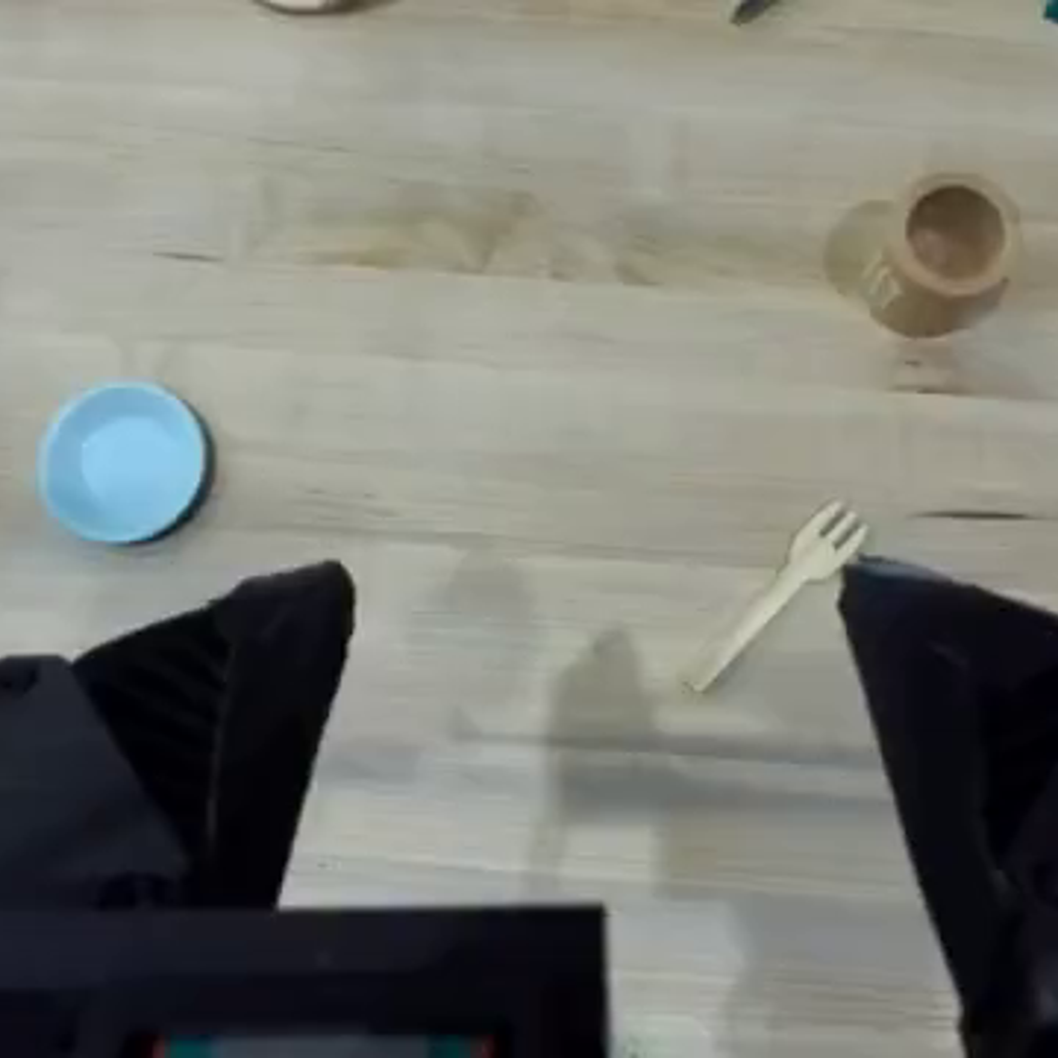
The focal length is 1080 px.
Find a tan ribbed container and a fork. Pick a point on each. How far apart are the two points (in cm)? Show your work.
Tan ribbed container: at (938, 274), depth ≈ 50.4 cm
Fork: at (833, 533), depth ≈ 50.8 cm
Gap across the image ≈ 13.1 cm
Depth gap = 50.8 - 50.4 = 0.4 cm
Total distance = √(gap across the image² + depth gap²) = √(13.1² + 0.4²) = 13.1 cm
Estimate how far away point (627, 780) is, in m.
0.494
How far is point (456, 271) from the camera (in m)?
0.535
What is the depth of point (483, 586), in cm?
51.0
